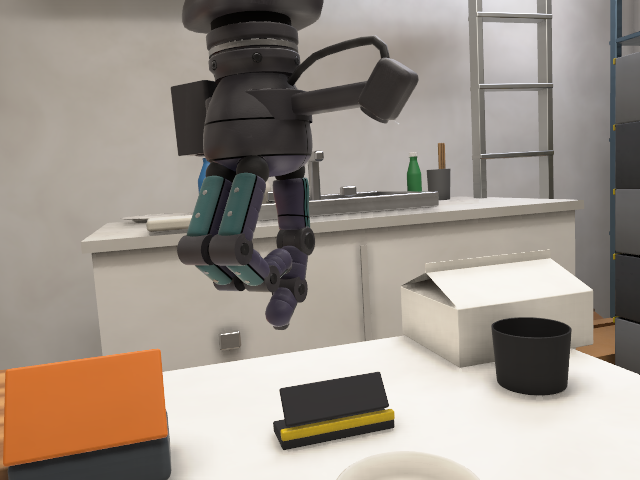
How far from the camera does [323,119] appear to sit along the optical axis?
9.081 ft

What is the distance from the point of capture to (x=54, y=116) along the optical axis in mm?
2414

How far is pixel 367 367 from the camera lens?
0.749 m

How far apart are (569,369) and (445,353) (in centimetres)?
15.8

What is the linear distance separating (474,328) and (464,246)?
1.011m

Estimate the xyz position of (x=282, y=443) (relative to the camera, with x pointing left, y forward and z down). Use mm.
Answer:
(37, 532, 199)

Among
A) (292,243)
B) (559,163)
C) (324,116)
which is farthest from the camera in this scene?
(559,163)

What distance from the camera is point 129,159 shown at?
8.268 feet

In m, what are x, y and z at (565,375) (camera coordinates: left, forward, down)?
(-0.284, 0.629, 0.157)

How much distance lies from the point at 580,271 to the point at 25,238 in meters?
3.048

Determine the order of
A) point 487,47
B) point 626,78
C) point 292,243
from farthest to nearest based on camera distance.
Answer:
point 487,47 → point 626,78 → point 292,243

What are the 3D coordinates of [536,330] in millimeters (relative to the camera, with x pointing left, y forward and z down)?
(-275, 691, 115)

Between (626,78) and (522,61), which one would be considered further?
(522,61)

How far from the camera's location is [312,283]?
5.147 feet

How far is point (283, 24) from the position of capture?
0.212 meters

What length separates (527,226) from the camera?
1.761 metres

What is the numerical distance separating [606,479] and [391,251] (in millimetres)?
1191

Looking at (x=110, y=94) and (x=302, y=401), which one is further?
(x=110, y=94)

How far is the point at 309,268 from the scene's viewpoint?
1.562m

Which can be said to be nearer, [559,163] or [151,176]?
[151,176]

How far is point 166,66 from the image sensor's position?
252.9cm

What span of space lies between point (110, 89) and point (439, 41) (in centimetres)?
169.7

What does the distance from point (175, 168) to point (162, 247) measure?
4.029 ft
